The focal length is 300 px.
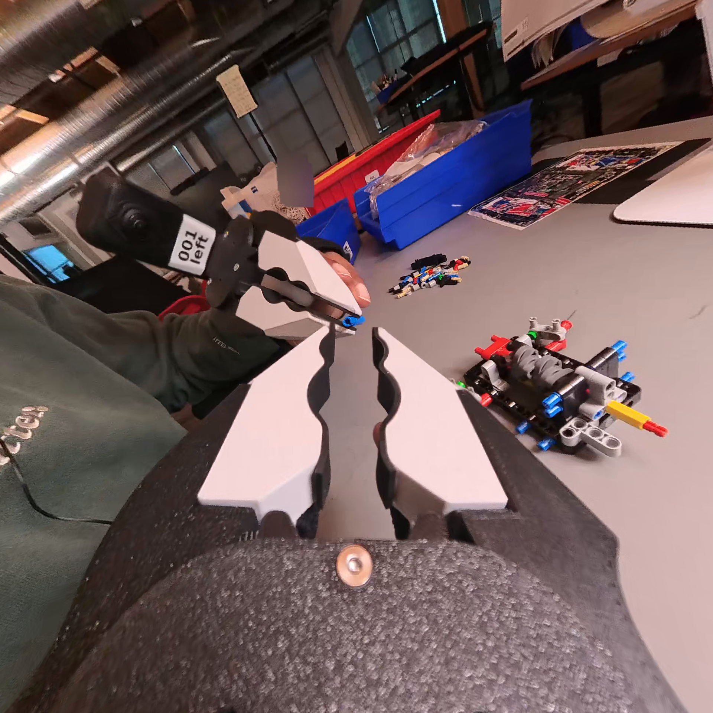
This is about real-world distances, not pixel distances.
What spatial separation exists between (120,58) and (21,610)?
225.87 inches

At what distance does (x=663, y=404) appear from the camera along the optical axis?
6.48 inches

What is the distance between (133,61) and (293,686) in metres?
5.937

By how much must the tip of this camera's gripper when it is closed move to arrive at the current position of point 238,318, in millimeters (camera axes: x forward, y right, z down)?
(61, -85, -13)

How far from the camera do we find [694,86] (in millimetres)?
1379

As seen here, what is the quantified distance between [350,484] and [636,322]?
0.234 metres

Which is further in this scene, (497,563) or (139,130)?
(139,130)

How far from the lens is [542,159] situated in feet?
1.790

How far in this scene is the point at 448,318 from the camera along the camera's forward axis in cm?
32.0

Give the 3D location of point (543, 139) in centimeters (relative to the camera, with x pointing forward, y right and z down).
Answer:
(250.0, 156.6, -181.4)

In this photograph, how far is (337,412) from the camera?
295mm

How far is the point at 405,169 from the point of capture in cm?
59.4

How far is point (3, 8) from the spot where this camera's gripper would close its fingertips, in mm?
4053

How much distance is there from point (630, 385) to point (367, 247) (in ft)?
1.901

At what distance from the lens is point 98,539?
209mm

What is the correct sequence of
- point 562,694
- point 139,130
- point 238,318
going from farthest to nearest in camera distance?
1. point 139,130
2. point 238,318
3. point 562,694

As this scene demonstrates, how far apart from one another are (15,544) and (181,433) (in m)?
0.175

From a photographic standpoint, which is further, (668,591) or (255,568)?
(668,591)

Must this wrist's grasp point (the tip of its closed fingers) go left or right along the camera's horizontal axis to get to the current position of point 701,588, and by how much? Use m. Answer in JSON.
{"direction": "right", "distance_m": 0.130}

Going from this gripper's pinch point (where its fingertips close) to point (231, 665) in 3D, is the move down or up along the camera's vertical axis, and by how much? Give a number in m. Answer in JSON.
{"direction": "down", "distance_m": 0.055}

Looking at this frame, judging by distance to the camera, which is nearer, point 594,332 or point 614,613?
point 614,613

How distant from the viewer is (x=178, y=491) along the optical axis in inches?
2.55

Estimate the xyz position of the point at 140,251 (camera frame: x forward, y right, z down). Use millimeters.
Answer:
(199, -144, -70)

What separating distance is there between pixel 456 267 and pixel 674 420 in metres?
0.276

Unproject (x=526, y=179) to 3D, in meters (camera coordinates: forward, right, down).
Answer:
(0.507, 0.288, -0.300)

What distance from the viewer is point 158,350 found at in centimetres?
40.1

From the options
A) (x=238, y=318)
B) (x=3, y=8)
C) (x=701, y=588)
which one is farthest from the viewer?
(x=3, y=8)
